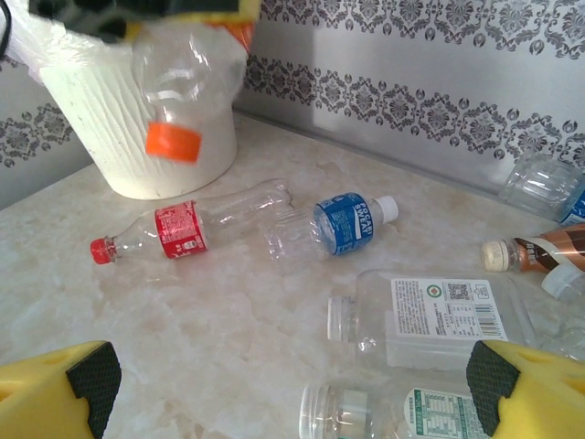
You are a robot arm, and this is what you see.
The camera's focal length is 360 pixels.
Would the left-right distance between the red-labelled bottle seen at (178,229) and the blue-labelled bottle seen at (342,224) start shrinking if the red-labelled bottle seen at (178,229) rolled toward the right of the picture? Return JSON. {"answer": "yes"}
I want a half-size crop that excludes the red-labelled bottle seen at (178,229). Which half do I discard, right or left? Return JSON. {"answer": "left"}
